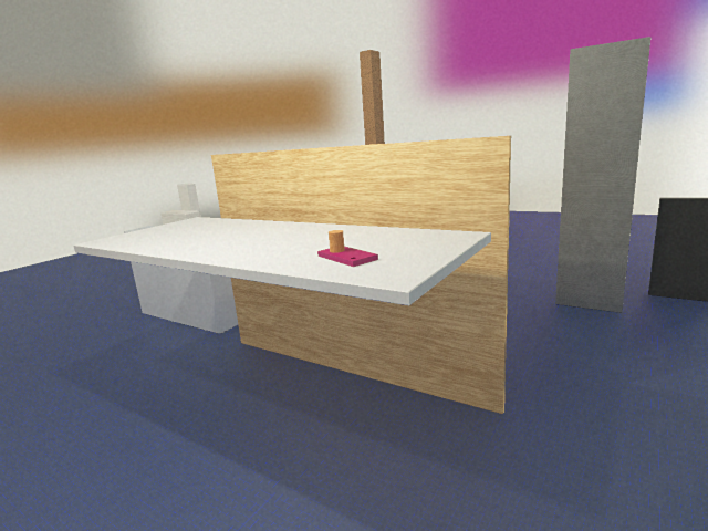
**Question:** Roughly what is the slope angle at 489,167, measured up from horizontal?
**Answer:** 90 degrees.

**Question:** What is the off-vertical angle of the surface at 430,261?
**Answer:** 90 degrees.

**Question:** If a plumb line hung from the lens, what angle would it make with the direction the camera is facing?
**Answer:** 74 degrees.

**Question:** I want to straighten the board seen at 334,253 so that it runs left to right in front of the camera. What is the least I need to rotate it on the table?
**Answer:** 53 degrees.

